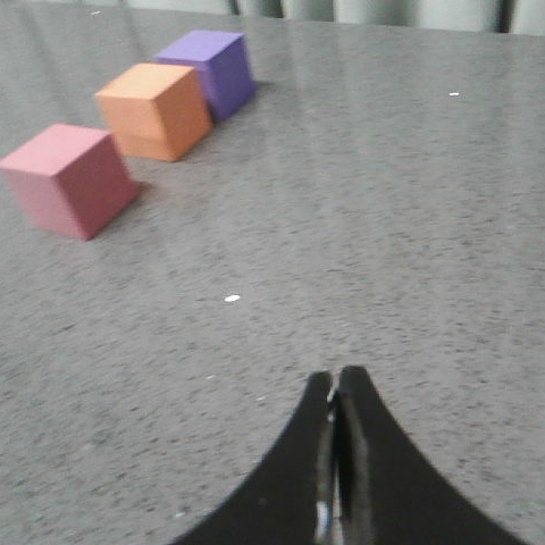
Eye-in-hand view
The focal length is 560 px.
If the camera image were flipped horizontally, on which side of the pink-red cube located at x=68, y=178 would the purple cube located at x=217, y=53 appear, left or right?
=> left
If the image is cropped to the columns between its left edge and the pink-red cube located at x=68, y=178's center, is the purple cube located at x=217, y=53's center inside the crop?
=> no
